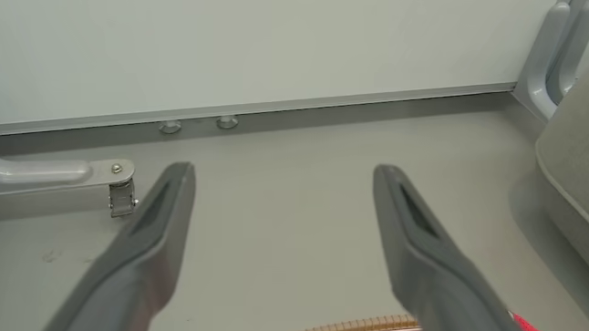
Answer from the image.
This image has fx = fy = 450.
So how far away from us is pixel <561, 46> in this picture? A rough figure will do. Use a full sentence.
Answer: Seen from the camera, pixel <561, 46> lies at a depth of 82 cm.
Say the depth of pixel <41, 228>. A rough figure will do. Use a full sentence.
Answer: The camera sees pixel <41, 228> at a depth of 62 cm.
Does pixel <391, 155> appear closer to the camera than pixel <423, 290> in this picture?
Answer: no
